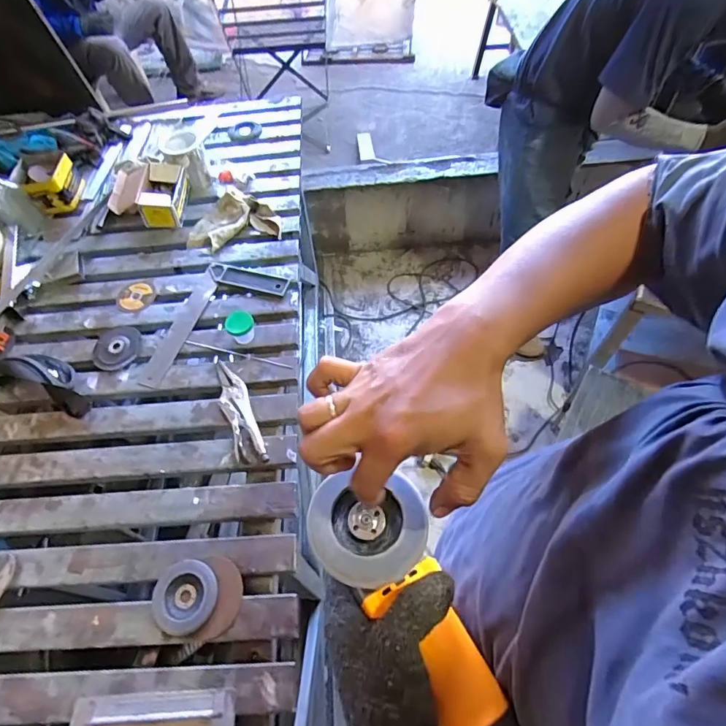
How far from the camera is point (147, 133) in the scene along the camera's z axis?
1205mm

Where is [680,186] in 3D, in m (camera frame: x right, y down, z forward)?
(0.234, -0.132, 0.348)

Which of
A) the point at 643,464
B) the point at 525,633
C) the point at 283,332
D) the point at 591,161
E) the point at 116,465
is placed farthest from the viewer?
the point at 591,161

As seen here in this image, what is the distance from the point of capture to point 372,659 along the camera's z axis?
0.329m

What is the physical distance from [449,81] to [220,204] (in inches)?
70.86

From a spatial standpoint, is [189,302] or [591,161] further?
[591,161]

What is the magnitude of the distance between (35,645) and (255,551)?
1.008 ft

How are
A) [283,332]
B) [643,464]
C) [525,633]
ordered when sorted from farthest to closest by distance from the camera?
[283,332]
[525,633]
[643,464]

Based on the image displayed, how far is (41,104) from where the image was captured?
1230mm

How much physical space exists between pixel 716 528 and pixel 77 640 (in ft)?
2.398

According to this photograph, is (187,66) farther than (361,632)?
Yes

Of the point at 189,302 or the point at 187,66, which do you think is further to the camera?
the point at 187,66

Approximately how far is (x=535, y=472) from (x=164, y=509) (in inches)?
21.66

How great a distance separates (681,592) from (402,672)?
17.6cm

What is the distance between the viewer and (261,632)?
2.047 ft

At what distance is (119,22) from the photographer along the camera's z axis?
70.38 inches

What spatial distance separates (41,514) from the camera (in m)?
0.693

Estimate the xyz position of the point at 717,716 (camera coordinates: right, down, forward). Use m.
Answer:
(0.143, 0.142, 0.206)

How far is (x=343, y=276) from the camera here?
2.078m

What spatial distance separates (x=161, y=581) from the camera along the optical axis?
642 mm

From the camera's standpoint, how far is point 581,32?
3.375ft

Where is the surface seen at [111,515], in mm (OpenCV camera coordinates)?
(-384, 229, 691)

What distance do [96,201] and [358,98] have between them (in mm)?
1719
